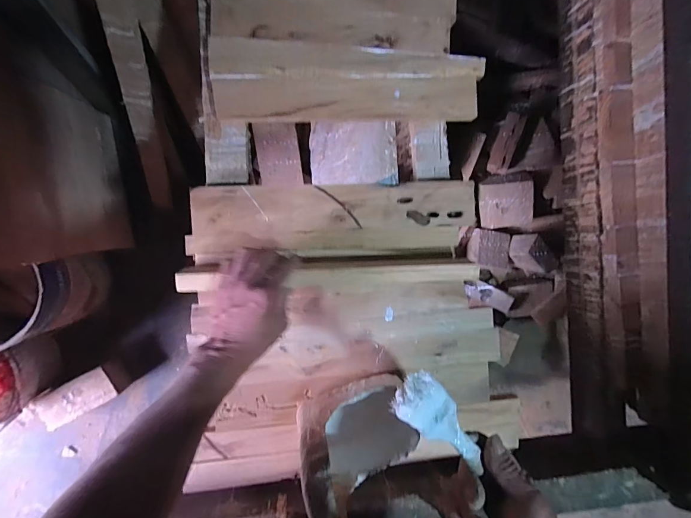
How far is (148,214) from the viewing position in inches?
43.58

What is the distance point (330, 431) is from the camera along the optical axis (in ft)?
1.682

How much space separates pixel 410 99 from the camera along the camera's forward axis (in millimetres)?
528

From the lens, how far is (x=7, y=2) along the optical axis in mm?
731

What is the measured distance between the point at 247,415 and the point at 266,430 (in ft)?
0.116

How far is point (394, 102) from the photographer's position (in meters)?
0.527

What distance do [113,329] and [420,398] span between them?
1.184m

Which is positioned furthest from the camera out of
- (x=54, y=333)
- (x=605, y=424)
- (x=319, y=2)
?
(x=54, y=333)

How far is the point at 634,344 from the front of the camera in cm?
61.7

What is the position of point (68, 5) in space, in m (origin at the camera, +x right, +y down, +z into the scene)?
(-0.666, -0.608, 0.838)

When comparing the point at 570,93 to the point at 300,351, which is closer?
the point at 300,351

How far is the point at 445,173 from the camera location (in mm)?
567

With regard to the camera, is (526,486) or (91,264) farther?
(91,264)

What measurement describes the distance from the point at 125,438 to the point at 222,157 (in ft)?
1.214

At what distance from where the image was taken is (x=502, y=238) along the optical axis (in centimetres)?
123.7

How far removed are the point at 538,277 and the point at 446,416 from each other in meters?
1.161

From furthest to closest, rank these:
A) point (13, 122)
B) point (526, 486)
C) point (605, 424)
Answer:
point (13, 122) → point (605, 424) → point (526, 486)

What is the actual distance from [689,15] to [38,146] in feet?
3.935

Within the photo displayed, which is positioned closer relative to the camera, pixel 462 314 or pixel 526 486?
pixel 526 486

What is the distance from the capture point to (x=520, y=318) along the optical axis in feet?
4.281

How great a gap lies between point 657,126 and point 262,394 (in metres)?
0.696

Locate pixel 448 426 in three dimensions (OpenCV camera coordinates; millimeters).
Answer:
(95, 157, 337)

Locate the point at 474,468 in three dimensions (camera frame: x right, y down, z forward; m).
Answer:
(0.125, 0.204, 0.351)
